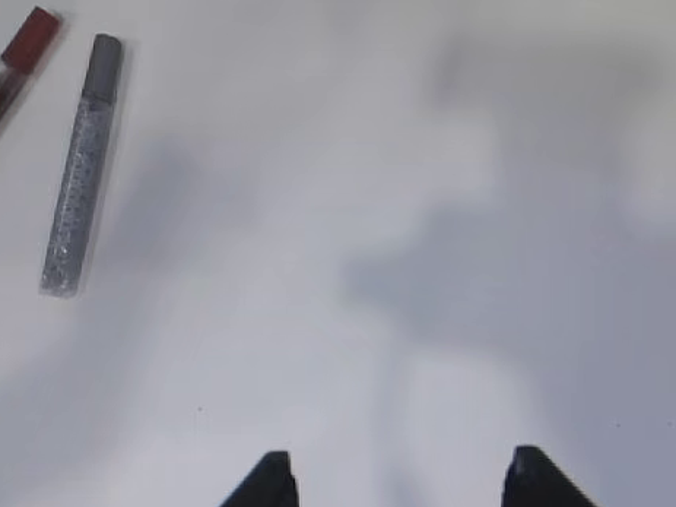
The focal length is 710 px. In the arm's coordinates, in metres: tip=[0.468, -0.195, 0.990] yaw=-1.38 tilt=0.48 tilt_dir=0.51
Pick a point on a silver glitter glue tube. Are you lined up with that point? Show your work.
Silver glitter glue tube: pixel (79, 193)
Where the gripper would land: (460, 385)
Offset right in the image ≈ -0.188 m
Offset up in the image ≈ 0.093 m
Image right, in the arm's axes = (cos(yaw), sin(yaw)) = (cos(-1.38), sin(-1.38)) = (0.190, -0.982)
Image up, in the arm's axes = (-sin(yaw), cos(yaw)) = (0.982, 0.190)
Move = offset right × image right + offset up × image up = -0.188 × (0.190, -0.982) + 0.093 × (0.982, 0.190) = (0.056, 0.202) m
Goal = tip + move = (0.468, -0.195) + (0.056, 0.202) = (0.524, 0.007) m
Distance to move = √(0.056² + 0.202²) = 0.210 m
Lined up (within 0.02 m)? 0.210 ≥ 0.02, so no
